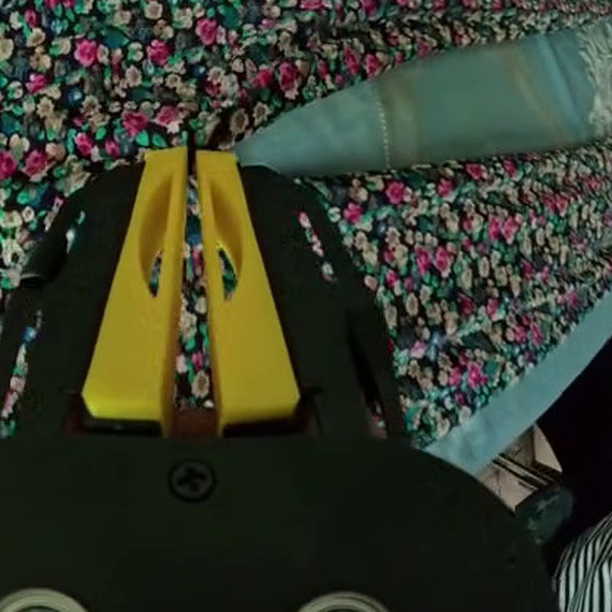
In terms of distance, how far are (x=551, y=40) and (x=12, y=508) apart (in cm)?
56.3

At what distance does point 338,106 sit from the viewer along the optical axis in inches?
10.84

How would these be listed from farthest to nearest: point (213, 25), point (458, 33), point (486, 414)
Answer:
point (486, 414) → point (458, 33) → point (213, 25)

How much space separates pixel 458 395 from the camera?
13.25 inches

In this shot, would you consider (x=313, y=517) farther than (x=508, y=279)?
No

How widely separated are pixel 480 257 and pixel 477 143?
0.318 ft

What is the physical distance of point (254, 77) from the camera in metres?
0.23

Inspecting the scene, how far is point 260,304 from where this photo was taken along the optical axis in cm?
8.3

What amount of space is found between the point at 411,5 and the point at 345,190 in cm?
16.5

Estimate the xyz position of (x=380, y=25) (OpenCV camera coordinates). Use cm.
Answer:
(6.8, -20.0, 26.2)

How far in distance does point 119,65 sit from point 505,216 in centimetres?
33.1

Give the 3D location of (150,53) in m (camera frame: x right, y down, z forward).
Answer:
(-0.091, -0.151, 0.205)

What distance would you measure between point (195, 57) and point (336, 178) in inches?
4.83

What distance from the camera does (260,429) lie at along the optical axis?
0.07 m

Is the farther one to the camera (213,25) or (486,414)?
(486,414)

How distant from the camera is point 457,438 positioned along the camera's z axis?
1.190ft

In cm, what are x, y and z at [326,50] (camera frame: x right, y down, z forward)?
(2.2, -16.9, 24.7)

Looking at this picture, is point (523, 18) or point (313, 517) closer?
point (313, 517)

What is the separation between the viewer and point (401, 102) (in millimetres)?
296

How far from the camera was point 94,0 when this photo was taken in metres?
0.18

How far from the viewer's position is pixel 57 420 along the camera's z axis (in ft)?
0.20

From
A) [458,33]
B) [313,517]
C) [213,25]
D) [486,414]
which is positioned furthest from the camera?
[486,414]

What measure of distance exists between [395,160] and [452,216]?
6.6cm
